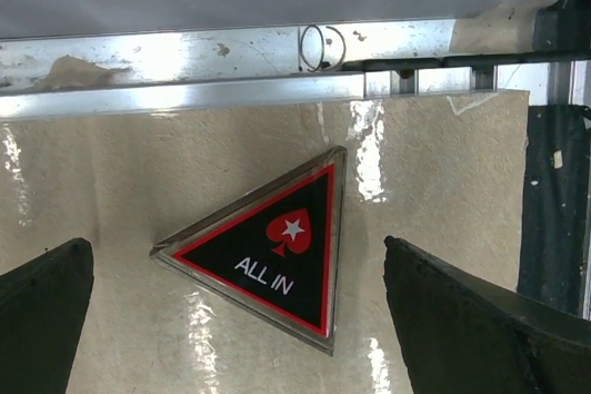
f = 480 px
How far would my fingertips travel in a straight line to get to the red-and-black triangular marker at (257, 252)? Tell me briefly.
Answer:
The Euclidean distance from the gripper fingertips to the red-and-black triangular marker at (257, 252) is 0.8cm.
